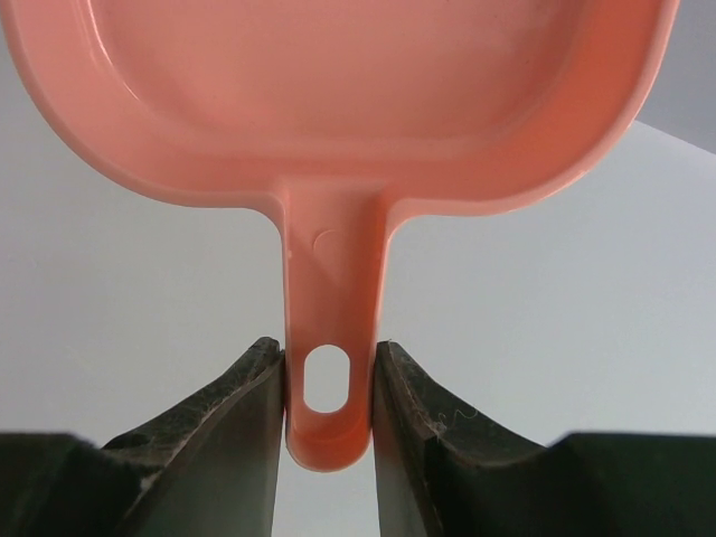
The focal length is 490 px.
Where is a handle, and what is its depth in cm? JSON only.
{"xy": [333, 228], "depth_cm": 12.2}
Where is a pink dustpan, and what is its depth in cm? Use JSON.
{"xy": [350, 116], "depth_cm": 13.1}
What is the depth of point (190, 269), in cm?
42.2
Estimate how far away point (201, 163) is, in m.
0.122
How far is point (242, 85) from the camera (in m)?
0.129
